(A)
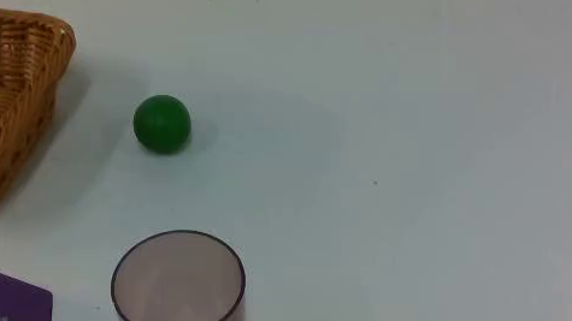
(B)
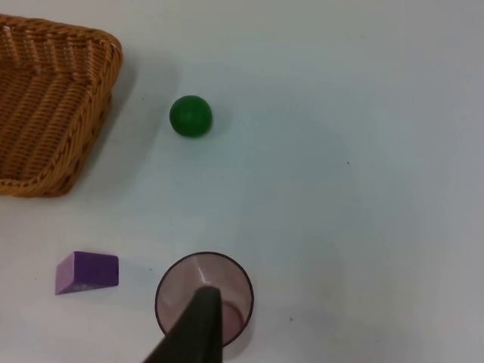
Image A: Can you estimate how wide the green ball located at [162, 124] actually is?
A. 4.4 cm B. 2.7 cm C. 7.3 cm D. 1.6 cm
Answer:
A
